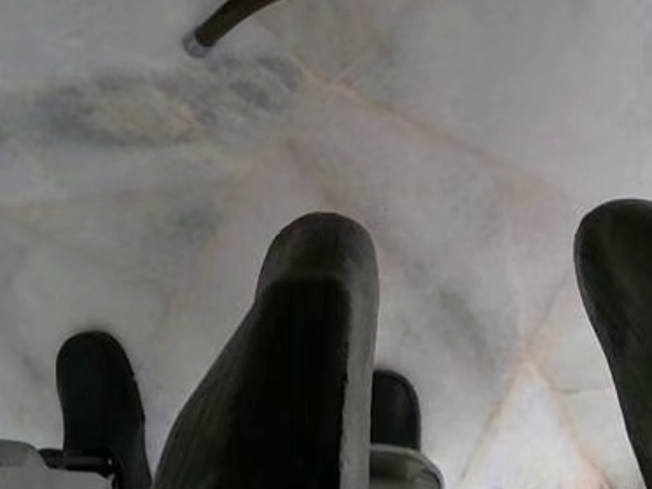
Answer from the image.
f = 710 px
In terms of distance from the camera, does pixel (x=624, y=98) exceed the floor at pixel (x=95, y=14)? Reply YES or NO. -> NO
